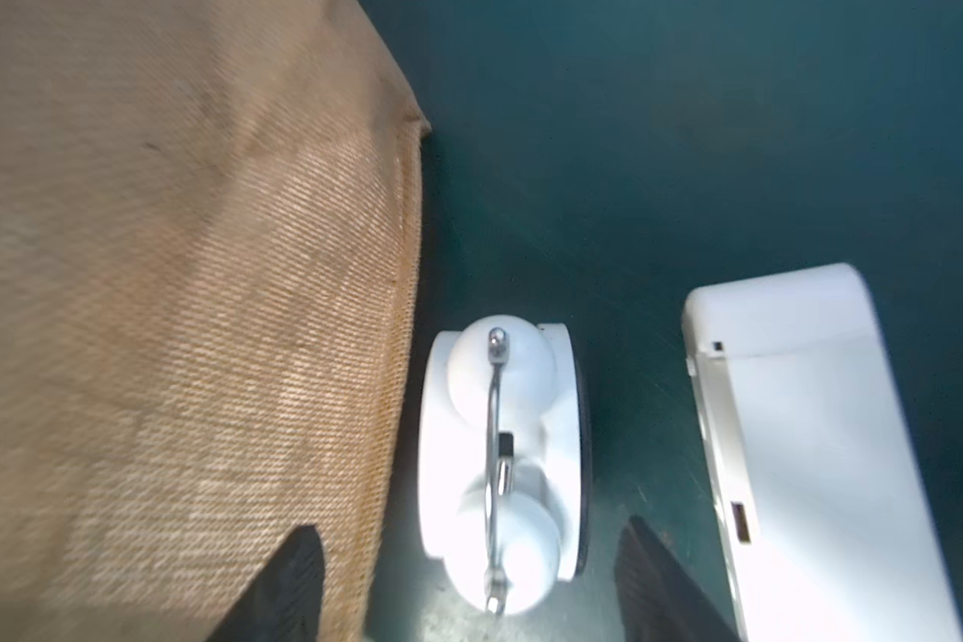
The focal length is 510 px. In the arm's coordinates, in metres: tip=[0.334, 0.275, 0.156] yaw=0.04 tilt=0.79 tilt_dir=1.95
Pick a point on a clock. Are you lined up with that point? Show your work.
Clock: pixel (501, 462)
Where the gripper would land, going straight down: (504, 536)
Gap right in the image ≈ -0.001 m
Gap up in the image ≈ 0.017 m
Image right, in the arm's axes = (cos(yaw), sin(yaw)) = (cos(0.04), sin(0.04)) = (0.999, 0.040)
Image up, in the arm's axes = (-sin(yaw), cos(yaw)) = (-0.040, 0.999)
Move = gap right × image right + gap up × image up = -0.001 × (0.999, 0.040) + 0.017 × (-0.040, 0.999) = (-0.002, 0.017) m
New position = tip + move = (0.334, 0.275) + (-0.002, 0.017) = (0.332, 0.292) m
Length of the move = √((-0.002)² + 0.017²) = 0.017 m
Lined up (within 0.02 m)? 0.017 < 0.02, so yes
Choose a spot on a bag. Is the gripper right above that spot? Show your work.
Bag: pixel (39, 231)
Where the gripper would land, going straight down: (504, 536)
Gap right in the image ≈ -0.075 m
Gap up in the image ≈ 0.060 m
Image right, in the arm's axes = (cos(yaw), sin(yaw)) = (cos(0.04), sin(0.04)) = (0.999, 0.040)
Image up, in the arm's axes = (-sin(yaw), cos(yaw)) = (-0.040, 0.999)
Move = gap right × image right + gap up × image up = -0.075 × (0.999, 0.040) + 0.060 × (-0.040, 0.999) = (-0.077, 0.057) m
New position = tip + move = (0.334, 0.275) + (-0.077, 0.057) = (0.257, 0.332) m
Length of the move = √((-0.077)² + 0.057²) = 0.096 m
Lined up (within 0.02 m)? 0.096 ≥ 0.02, so no
